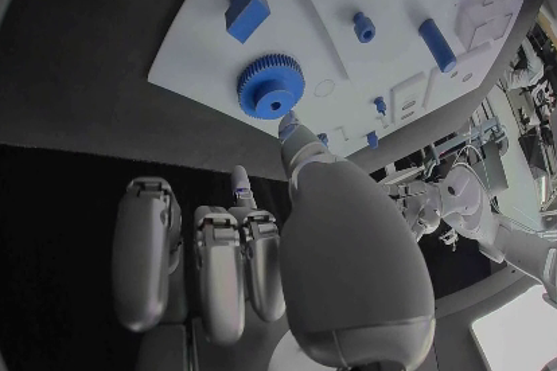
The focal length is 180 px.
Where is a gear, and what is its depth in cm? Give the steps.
Location: (268, 84)
Edge pixels: (271, 54), (271, 118)
Size in the image = 118 − 54 = 64 px
True size ≈ 4.7 cm
Distance = focal length × true size ÷ size in the image = 180 × 4.7 ÷ 64 = 13.2 cm
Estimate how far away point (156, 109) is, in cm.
13.5
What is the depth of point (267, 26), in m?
0.103
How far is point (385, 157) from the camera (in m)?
0.564
